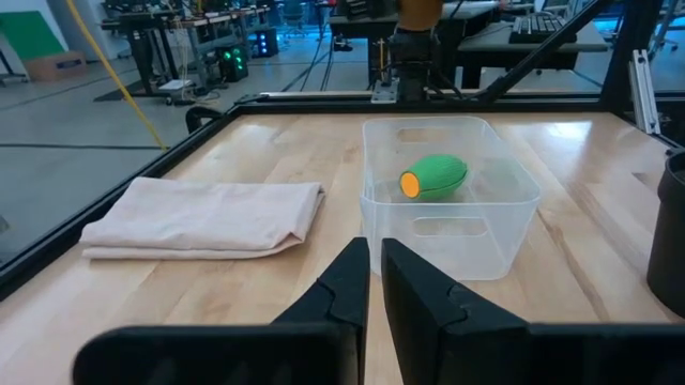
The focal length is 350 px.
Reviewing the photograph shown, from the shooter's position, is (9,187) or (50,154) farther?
(50,154)

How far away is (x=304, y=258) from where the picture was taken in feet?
1.072

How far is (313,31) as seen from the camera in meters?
5.123

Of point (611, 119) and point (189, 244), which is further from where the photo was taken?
point (611, 119)

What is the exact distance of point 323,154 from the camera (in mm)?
533

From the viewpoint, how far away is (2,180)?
2.332 meters

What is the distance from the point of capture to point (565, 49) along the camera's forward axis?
0.812m

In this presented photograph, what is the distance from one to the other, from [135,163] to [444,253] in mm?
2705

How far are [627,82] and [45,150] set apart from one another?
3.671m

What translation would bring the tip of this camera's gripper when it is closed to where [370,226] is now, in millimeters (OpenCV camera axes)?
(10, 5, 165)

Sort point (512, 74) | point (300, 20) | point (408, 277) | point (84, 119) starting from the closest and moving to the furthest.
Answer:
1. point (408, 277)
2. point (512, 74)
3. point (84, 119)
4. point (300, 20)

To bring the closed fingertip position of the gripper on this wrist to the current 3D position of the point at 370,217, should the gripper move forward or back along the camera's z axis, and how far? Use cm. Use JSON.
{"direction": "forward", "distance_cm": 15.9}

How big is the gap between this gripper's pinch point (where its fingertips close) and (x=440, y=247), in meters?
0.182

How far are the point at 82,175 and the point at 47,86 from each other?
3.957m

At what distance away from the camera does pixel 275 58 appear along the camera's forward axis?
541.7 centimetres

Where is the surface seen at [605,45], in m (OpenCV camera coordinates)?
(0.595, -0.345, 0.785)

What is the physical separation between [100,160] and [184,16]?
76.53 inches

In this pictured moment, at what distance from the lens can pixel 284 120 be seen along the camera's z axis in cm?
68.2

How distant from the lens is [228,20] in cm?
439.1

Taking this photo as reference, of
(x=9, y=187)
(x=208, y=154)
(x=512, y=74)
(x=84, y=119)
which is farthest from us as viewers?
(x=84, y=119)

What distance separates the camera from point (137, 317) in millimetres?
275

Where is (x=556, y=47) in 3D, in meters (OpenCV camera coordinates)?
(0.360, -0.253, 0.586)

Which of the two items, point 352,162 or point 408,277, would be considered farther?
point 352,162

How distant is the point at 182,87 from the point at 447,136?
12.522ft

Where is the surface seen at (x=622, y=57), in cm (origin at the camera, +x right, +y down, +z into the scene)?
(46.8, -23.4, 57.9)

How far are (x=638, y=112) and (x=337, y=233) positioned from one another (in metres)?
0.546

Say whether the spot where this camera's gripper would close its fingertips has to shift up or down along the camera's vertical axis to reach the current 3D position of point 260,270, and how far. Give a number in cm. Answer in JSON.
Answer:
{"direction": "down", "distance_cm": 4.9}
